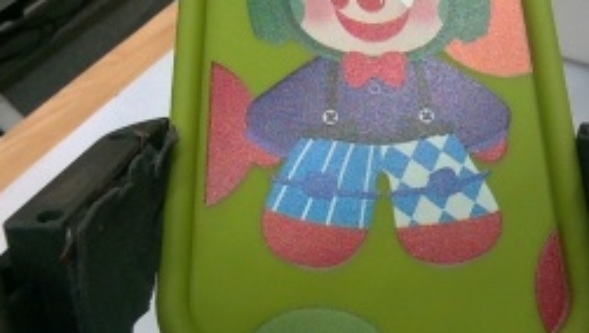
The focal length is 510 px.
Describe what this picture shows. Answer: A green item with rounded corners and a clown printed on it sits between dark gripper fingers, with a white surface and a wood-coloured strip behind.
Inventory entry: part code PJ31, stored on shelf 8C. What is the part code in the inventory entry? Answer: PJ31
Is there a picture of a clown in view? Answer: Yes, there is.
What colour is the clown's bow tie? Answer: The bow tie is pinkish red.
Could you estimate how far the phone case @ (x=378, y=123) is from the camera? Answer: 8.7 cm.
